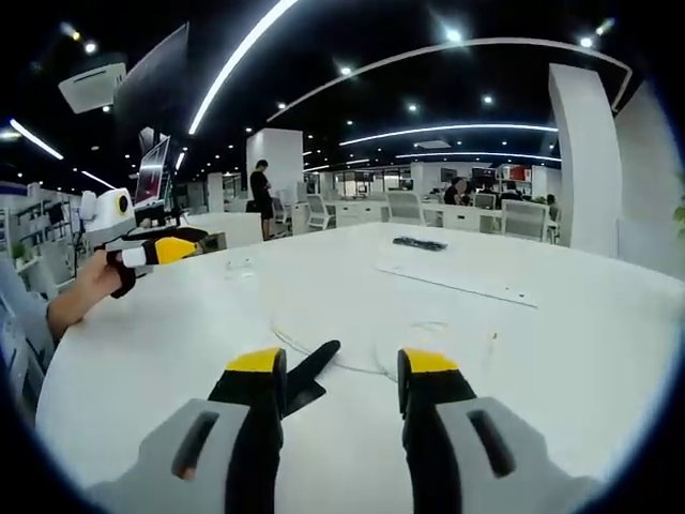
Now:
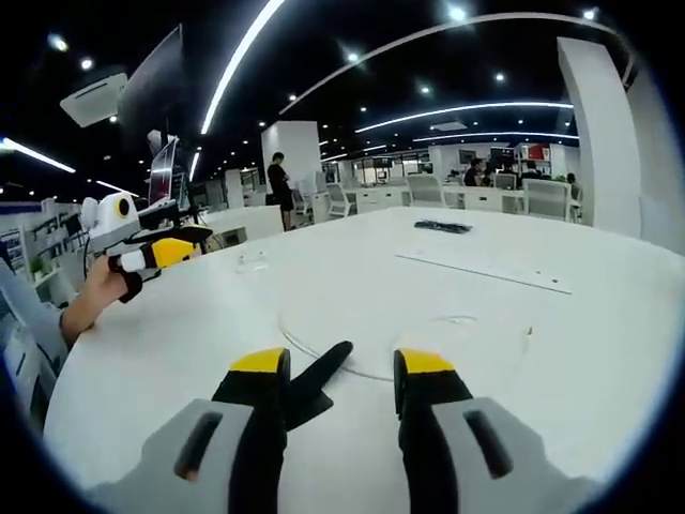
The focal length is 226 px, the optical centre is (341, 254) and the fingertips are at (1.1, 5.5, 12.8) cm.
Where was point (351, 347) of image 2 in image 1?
[339, 345]
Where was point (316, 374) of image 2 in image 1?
[307, 369]
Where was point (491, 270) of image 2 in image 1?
[463, 285]
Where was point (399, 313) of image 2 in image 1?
[378, 319]
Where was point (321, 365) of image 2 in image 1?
[311, 362]
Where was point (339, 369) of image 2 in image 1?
[328, 365]
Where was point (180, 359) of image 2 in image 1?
[174, 356]
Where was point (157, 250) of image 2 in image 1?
[160, 247]
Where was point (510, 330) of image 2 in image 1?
[477, 336]
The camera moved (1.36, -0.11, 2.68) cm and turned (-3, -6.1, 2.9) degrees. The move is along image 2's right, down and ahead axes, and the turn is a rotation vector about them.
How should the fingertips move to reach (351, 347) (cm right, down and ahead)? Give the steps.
Same point in image 1: (339, 345)
Lens distortion: too large to triangulate
Depth by eye ≈ 15.9 cm
Right of the camera ≈ 0.8 cm
Down from the camera ≈ 7.0 cm
Offset = (right, down, depth) - fingertips = (0.8, 7.0, 15.9) - (1.1, 5.5, 12.8) = (-0.3, 1.5, 3.1) cm
Would closing now pinch that exact spot? no
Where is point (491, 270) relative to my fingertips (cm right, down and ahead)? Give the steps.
Same point in image 1: (463, 285)
Lens distortion: too large to triangulate
Depth by eye ≈ 27.0 cm
Right of the camera ≈ 21.4 cm
Down from the camera ≈ 2.3 cm
Offset = (right, down, depth) - fingertips = (21.4, 2.3, 27.0) - (1.1, 5.5, 12.8) = (20.3, -3.2, 14.2) cm
Would closing now pinch that exact spot? no
